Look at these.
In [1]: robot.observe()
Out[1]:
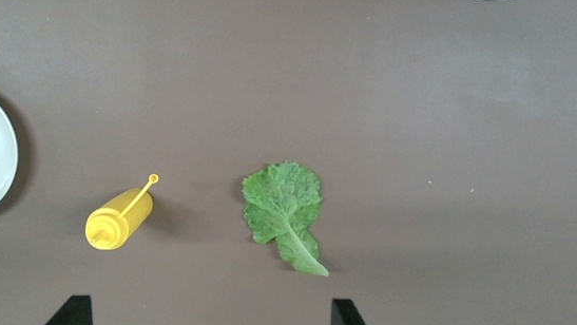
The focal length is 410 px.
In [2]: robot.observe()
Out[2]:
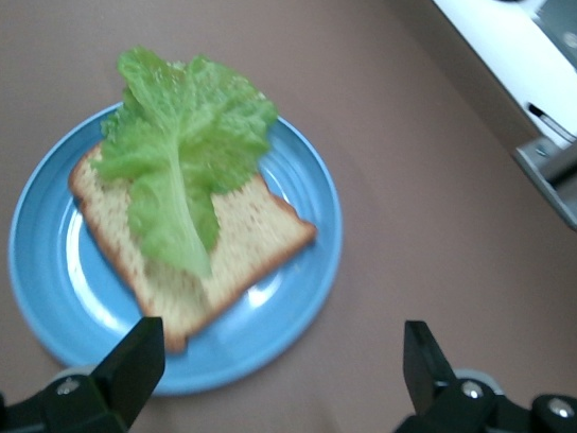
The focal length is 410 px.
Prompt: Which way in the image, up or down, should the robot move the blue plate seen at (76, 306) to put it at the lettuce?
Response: Up

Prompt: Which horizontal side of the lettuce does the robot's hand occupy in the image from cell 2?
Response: Right

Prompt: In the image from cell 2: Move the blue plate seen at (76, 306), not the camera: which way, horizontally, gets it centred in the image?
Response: Right

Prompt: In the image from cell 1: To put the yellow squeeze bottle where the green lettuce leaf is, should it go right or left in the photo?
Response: Right

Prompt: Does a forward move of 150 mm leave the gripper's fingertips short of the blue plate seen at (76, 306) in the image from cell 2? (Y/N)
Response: N

